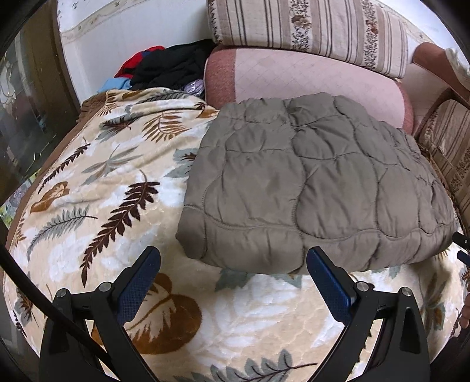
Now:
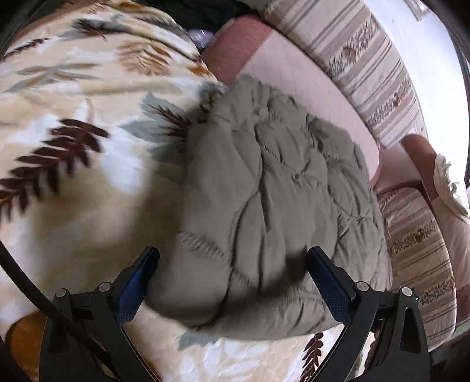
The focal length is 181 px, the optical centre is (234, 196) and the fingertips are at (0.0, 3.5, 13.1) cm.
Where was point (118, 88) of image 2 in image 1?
[154, 156]
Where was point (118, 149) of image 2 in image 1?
[166, 188]
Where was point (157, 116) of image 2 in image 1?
[185, 161]
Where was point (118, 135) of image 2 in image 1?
[165, 181]
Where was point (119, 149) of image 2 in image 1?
[167, 187]
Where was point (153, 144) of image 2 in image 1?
[186, 177]
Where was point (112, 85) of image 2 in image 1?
[149, 157]
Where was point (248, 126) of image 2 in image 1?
[220, 143]
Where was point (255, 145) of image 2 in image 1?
[222, 152]
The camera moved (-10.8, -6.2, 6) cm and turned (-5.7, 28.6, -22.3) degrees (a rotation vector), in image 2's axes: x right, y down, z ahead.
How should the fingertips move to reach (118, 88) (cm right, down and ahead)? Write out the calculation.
In image 1: (154, 156)
Lens distortion: too large to triangulate
Depth ≈ 15.9 cm
Right of the camera ≈ -14.3 cm
Down from the camera ≈ -13.3 cm
Offset = (right, down, depth) − fingertips = (-14.3, -13.3, 15.9) − (0.0, 3.5, 13.1) = (-14.3, -16.8, 2.8) cm
Would closing now pinch that exact spot? no
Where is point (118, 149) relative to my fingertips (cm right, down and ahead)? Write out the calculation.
In image 1: (166, 188)
Lens distortion: too large to triangulate
Depth ≈ 13.9 cm
Right of the camera ≈ -10.8 cm
Down from the camera ≈ -4.3 cm
Offset = (right, down, depth) − fingertips = (-10.8, -4.3, 13.9) − (0.0, 3.5, 13.1) = (-10.8, -7.8, 0.8) cm
Would closing now pinch that exact spot? no
